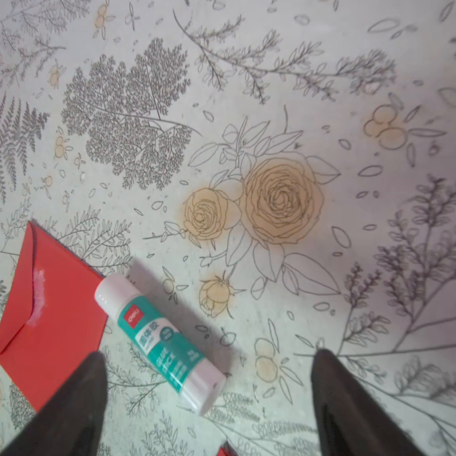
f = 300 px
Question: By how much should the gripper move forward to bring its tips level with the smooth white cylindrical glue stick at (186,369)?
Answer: The smooth white cylindrical glue stick at (186,369): 3.1 cm.

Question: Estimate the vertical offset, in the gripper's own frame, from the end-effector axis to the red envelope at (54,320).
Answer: The up/down move of the end effector in its own frame that lines it up with the red envelope at (54,320) is 8.1 cm down.

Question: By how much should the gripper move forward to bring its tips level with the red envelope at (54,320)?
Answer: The red envelope at (54,320): 9.3 cm.

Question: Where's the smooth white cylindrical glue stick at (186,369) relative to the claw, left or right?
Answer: Going by the photo, left.

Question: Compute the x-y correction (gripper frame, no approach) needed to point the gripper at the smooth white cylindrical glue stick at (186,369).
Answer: The alignment correction needed for the smooth white cylindrical glue stick at (186,369) in gripper coordinates is 1.0 cm to the left and 4.2 cm down.

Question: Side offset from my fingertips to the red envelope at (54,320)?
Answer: Around 11.0 cm to the left.

